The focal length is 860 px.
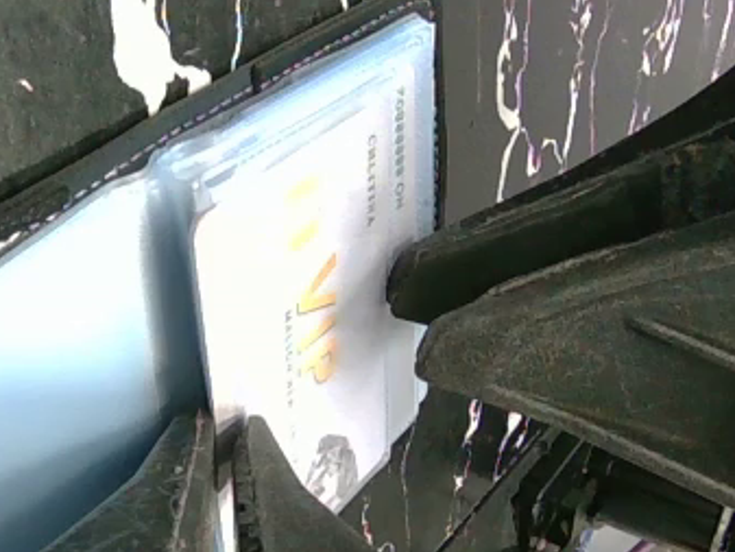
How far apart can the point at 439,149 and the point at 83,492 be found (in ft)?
0.389

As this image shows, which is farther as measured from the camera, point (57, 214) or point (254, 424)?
point (254, 424)

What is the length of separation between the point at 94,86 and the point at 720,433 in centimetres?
12.7

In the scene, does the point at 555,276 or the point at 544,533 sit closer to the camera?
the point at 555,276

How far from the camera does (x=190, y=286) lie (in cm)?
13.7

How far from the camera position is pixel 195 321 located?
0.139m

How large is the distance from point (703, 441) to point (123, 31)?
0.126 meters

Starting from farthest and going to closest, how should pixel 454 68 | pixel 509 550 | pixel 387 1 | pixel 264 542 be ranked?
pixel 509 550 → pixel 454 68 → pixel 387 1 → pixel 264 542

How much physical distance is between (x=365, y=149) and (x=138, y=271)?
5.7 centimetres

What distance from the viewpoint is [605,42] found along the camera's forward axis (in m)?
0.304

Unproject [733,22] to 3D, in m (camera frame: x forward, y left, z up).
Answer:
(0.484, -0.187, 0.130)

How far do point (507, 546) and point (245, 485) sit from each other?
0.276m

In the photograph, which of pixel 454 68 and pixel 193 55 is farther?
pixel 454 68

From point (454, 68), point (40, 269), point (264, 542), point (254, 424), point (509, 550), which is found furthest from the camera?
point (509, 550)

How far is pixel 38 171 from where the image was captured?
10.8 cm

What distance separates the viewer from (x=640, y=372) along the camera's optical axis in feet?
0.520

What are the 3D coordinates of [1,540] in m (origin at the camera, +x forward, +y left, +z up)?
(0.110, 0.050, -0.036)

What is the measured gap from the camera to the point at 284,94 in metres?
0.145

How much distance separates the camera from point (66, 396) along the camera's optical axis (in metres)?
0.117

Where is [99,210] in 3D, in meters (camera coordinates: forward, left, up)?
(0.116, 0.037, 0.009)

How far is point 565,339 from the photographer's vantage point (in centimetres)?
15.3

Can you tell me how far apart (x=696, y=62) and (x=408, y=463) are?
279 mm

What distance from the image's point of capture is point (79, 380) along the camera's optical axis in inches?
4.67
